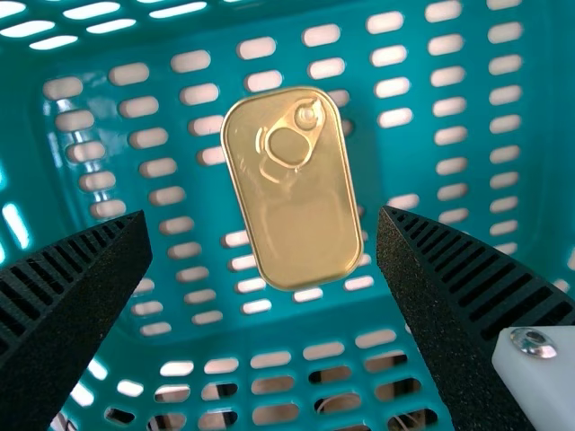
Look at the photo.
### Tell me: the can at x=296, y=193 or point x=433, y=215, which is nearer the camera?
Pretty sure it's the can at x=296, y=193.

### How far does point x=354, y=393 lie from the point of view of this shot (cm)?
Somewhere near 19.7 cm.

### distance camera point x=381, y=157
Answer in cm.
21.5 cm from the camera.

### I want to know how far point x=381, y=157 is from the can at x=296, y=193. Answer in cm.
Straight line: 7.6 cm.

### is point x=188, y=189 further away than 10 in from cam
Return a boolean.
False

